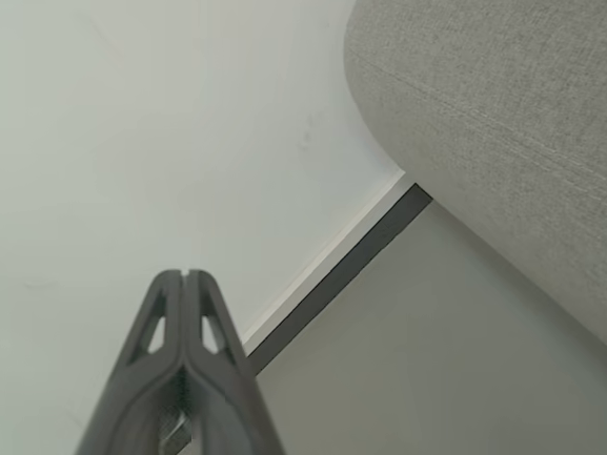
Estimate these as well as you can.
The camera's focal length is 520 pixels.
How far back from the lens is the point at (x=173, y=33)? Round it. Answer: 21 in
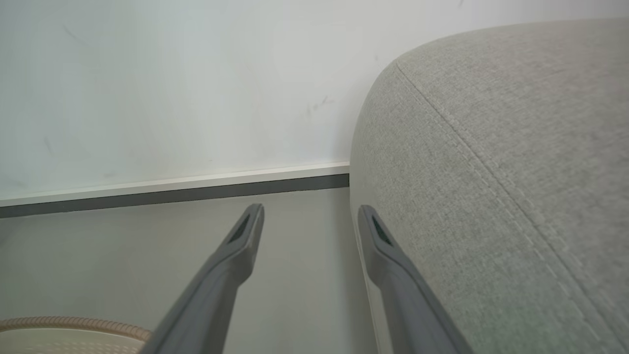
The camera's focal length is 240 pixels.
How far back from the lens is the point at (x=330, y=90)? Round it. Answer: 16 in
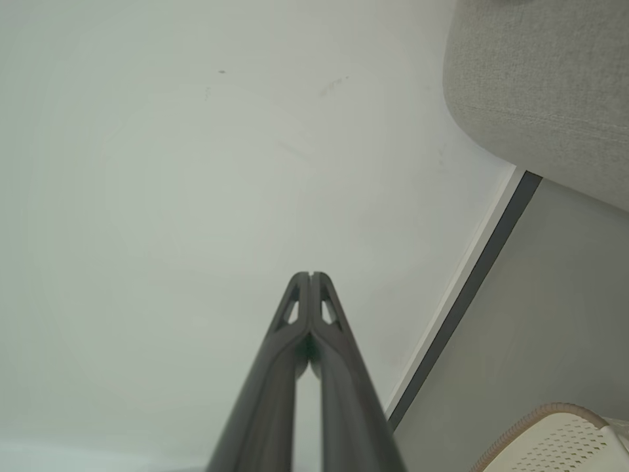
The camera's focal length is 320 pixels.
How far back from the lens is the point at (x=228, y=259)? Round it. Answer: 24 in
